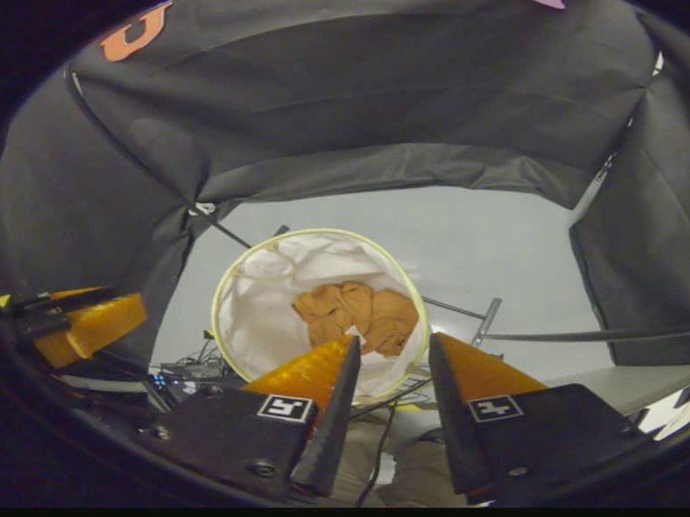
Input: camera distance: the spot at column 506, row 417 less than the spot at column 178, row 148? Answer yes or no.
Output: yes
Input: How far into the scene is the spot at column 495, row 384, counting from the camera? Use mm.
Output: 92 mm
Input: How far away from the viewer does the spot at column 492, row 418 sit? Use mm.
Output: 65 mm
Input: distance from camera to the spot at column 235, row 411? Use mm.
Output: 77 mm
Input: Which one's nearer, the spot at column 162, row 171 or the spot at column 510, row 460?
Output: the spot at column 510, row 460
Input: Distance, the spot at column 510, row 460 to the spot at column 235, row 411? Use mm.
Output: 82 mm
